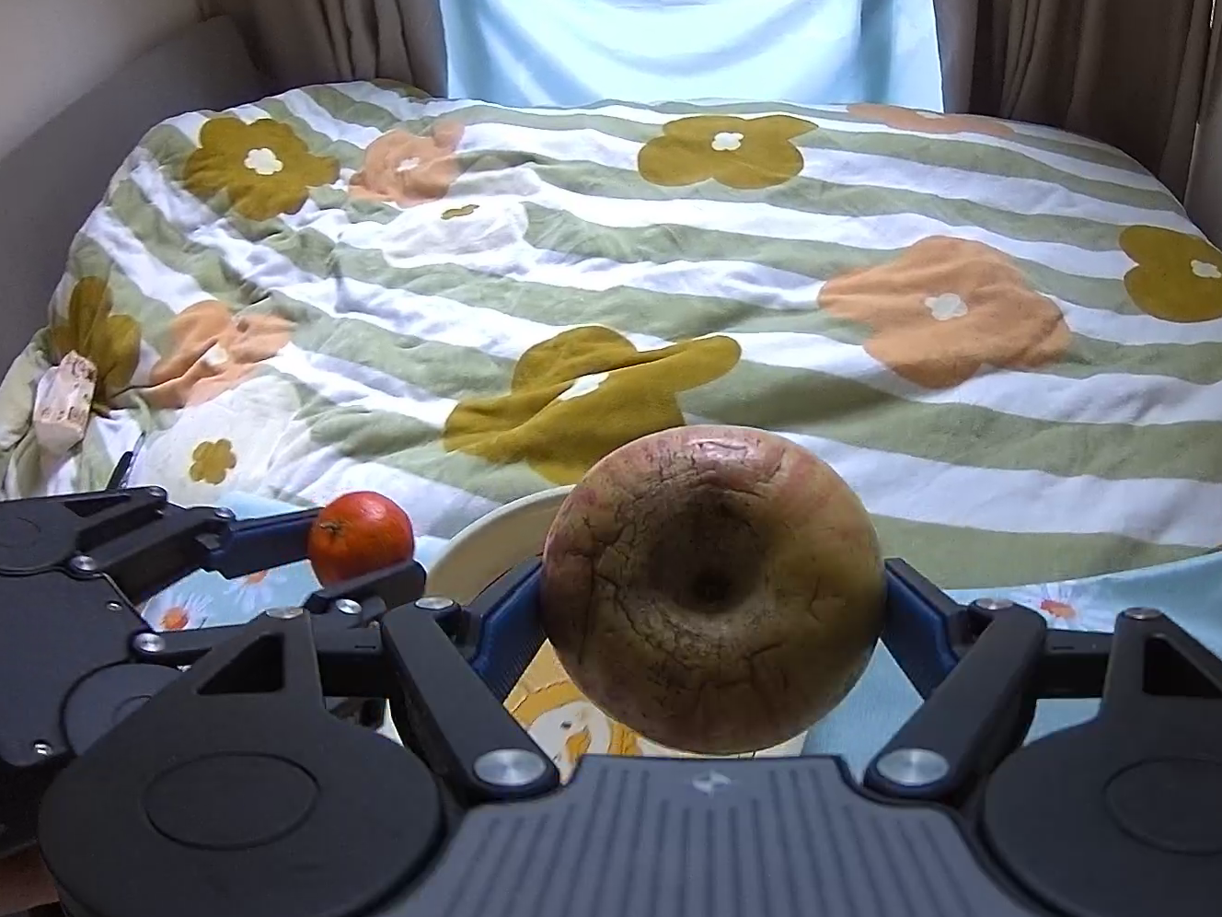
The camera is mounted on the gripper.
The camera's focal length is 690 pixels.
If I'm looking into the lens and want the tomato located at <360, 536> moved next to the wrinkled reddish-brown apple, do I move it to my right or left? Left.
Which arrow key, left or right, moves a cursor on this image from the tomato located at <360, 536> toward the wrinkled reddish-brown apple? Right.
